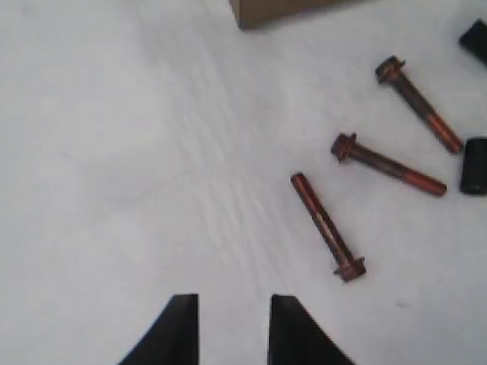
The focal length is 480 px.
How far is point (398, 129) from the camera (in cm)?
32.0
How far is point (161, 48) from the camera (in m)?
0.333
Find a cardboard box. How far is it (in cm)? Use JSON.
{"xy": [256, 7], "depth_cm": 31.8}
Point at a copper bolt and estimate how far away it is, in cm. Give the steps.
Pixel: (350, 269)
Opposite edges: (311, 187), (354, 277)
Apparent span = sqrt((354 - 311)**2 + (277 - 187)**2) = 100 px
True span ~ 6.0 cm
Distance from the camera = focal length * true span / apparent span = 480 * 6.0 / 100 = 28.8 cm
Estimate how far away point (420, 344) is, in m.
0.288
